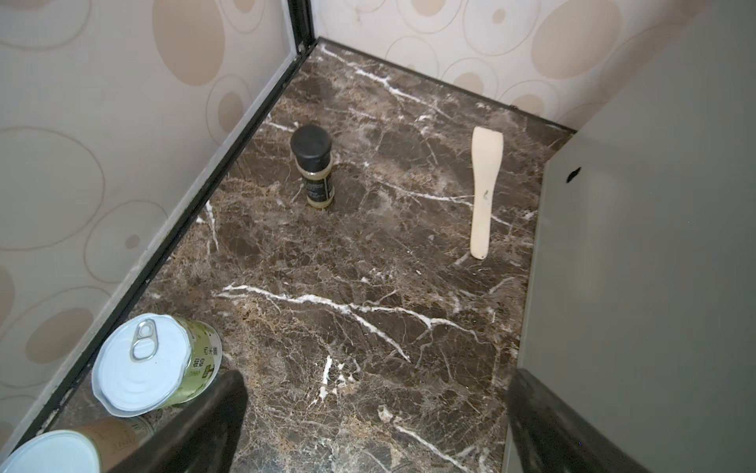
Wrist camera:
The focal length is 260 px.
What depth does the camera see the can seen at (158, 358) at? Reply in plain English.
That's 22.7 centimetres.
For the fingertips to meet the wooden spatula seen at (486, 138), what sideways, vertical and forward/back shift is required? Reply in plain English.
Roughly 18.6 centimetres right, 2.9 centimetres up and 38.2 centimetres forward.
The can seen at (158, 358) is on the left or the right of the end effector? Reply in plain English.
Pretty sure it's left.
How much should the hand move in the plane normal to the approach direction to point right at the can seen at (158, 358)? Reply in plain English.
The in-plane displacement from the gripper axis to the can seen at (158, 358) amounts to 18.4 centimetres left and 10.2 centimetres down.
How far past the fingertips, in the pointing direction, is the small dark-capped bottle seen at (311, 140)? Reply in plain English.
The small dark-capped bottle: 21.9 centimetres.
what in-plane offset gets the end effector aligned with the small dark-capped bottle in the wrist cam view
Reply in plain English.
6.0 centimetres left and 4.9 centimetres up.
